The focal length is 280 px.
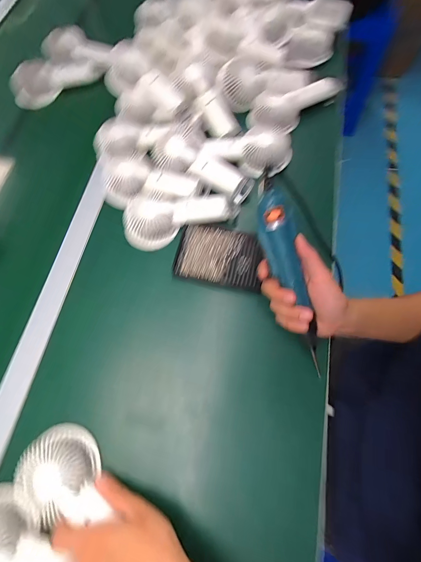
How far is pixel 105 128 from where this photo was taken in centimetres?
50.8

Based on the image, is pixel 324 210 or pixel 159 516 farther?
pixel 324 210

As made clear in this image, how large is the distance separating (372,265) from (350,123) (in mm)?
657

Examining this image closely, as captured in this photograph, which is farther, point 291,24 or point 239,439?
point 291,24

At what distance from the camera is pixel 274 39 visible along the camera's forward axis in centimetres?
59.8

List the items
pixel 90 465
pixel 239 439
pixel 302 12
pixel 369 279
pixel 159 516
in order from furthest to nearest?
pixel 369 279, pixel 302 12, pixel 239 439, pixel 90 465, pixel 159 516

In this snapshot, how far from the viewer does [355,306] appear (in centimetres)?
37.9

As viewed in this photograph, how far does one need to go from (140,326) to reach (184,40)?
0.601 m

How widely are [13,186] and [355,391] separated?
94.0 centimetres

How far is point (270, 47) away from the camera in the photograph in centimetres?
55.6

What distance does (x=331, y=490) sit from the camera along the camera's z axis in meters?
0.366

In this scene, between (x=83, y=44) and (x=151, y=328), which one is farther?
(x=83, y=44)

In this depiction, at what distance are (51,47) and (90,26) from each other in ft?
2.412

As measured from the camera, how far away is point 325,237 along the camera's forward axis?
784 mm

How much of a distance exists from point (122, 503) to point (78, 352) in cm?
26.1

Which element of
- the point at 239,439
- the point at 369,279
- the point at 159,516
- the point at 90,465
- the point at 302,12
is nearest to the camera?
the point at 159,516

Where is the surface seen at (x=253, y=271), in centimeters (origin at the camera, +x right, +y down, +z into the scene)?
(6.4, -1.4, 42.4)

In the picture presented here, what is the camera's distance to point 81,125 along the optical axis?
0.658 meters

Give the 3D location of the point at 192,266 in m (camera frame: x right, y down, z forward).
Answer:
(-0.027, -0.021, 0.420)

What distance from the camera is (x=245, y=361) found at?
446 millimetres

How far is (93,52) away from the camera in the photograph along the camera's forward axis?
0.593m

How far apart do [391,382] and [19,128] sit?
939mm

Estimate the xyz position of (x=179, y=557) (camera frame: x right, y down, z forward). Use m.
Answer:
(-0.031, 0.270, 0.282)
